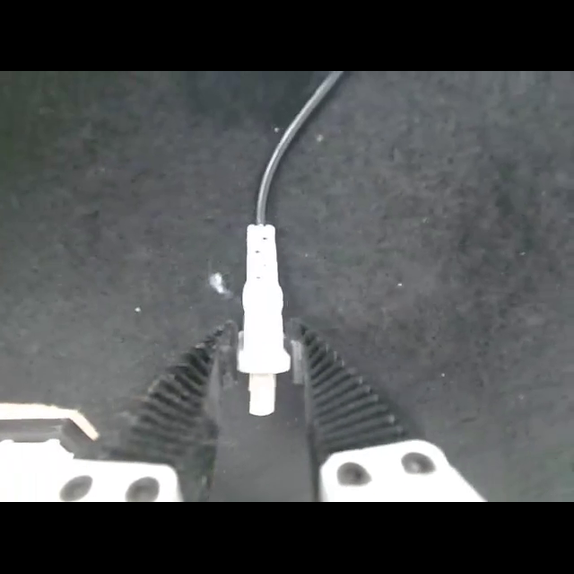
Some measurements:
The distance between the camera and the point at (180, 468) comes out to 7.7 centimetres.
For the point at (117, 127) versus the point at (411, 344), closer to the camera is the point at (117, 127).
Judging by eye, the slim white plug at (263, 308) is 11.1 centimetres from the camera.
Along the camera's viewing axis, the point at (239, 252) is 11.8 centimetres out.
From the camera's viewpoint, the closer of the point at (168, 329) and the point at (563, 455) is the point at (168, 329).
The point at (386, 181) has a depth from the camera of 11.2 centimetres.
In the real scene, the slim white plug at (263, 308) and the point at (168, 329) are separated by 3.5 centimetres, point to point.
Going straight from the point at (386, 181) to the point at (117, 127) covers 7.2 centimetres.
